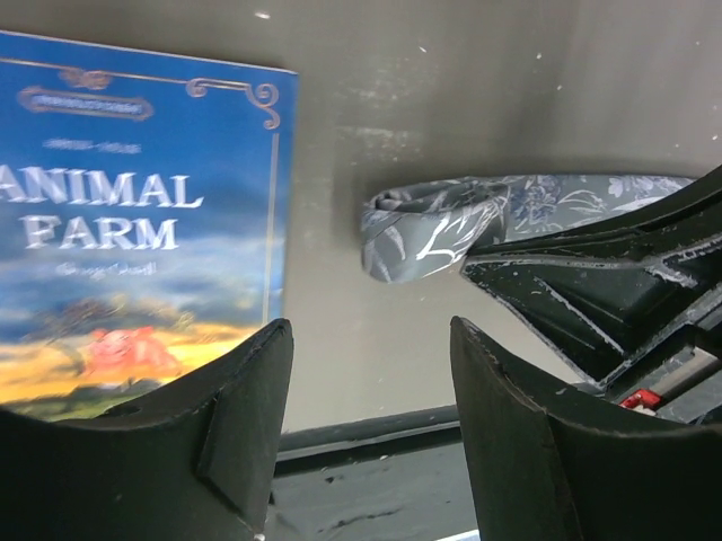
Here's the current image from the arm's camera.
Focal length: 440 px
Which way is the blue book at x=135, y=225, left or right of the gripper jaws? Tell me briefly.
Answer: Left.
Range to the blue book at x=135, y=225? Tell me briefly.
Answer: 0.179 m from the camera.
